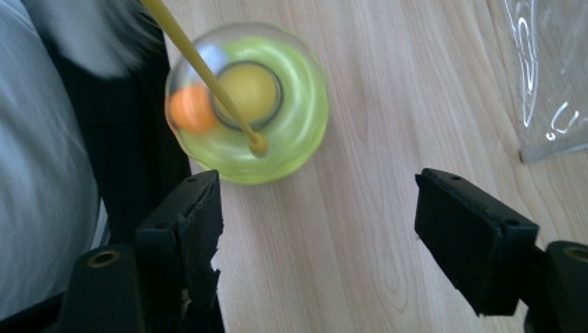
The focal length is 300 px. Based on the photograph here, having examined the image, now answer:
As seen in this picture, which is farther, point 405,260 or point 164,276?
point 405,260

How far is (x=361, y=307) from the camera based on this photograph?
0.673 feet

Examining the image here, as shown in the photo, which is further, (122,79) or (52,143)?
(122,79)

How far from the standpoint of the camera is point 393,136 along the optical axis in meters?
0.218

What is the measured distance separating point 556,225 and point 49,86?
40.1 centimetres

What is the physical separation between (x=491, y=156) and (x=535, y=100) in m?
0.059

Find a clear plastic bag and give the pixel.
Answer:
[551,77]

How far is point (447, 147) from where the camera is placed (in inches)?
8.69

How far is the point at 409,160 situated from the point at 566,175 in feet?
0.411

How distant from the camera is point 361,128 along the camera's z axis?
0.709 ft

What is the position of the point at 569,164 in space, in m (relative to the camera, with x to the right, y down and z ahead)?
(0.211, -0.001, 0.229)

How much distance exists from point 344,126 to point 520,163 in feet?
0.450

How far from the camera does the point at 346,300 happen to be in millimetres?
204

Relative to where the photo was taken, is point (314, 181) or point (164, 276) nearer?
point (164, 276)

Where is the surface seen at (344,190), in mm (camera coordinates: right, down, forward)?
(36, 17, 211)

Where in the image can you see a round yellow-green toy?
[248,101]

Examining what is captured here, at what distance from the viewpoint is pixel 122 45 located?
25.1 cm

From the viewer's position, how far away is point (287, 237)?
0.204 meters

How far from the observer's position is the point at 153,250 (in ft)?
0.204
